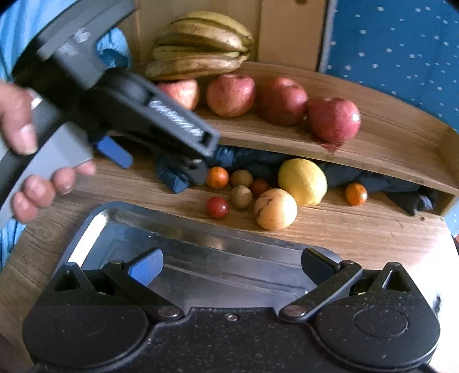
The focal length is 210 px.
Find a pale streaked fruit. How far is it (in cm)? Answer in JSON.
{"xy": [275, 209], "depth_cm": 22.0}
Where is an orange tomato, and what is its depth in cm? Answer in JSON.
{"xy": [217, 177], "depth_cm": 26.7}
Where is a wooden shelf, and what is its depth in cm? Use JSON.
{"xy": [373, 143], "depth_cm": 25.8}
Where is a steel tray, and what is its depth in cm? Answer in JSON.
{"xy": [95, 227], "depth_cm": 21.9}
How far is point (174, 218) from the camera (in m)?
0.228
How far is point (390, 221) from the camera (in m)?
0.247
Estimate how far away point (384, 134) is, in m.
0.280
